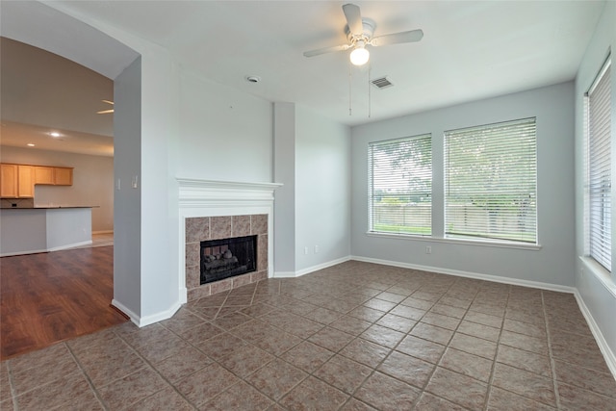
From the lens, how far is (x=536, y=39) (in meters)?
2.61

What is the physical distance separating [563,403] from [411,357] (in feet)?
2.82

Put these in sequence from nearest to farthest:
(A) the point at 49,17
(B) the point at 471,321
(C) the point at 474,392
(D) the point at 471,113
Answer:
(C) the point at 474,392, (A) the point at 49,17, (B) the point at 471,321, (D) the point at 471,113

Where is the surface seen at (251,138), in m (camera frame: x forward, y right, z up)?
(3.99, -0.82, 0.99)

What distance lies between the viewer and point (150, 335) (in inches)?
95.1

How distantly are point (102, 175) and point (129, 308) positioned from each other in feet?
28.1

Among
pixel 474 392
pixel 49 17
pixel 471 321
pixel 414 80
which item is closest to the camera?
pixel 474 392

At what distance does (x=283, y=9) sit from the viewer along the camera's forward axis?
2.19 meters

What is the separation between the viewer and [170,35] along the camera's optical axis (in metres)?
2.53

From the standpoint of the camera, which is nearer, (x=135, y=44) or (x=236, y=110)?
(x=135, y=44)

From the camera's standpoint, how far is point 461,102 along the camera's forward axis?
4238mm

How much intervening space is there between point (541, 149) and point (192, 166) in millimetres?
4586

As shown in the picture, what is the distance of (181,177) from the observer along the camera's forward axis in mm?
3014

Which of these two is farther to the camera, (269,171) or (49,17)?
(269,171)

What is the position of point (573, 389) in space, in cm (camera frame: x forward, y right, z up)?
(173, 168, -116)

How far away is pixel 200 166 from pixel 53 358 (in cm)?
220

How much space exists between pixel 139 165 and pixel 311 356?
231cm

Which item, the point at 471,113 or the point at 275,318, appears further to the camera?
the point at 471,113

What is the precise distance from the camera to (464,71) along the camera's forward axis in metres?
3.23

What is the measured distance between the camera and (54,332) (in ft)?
8.07

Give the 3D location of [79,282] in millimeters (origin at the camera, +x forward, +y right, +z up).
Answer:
(3938, -3300, -1111)

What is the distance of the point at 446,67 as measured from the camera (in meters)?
3.13

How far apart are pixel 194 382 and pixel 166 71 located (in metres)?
2.80
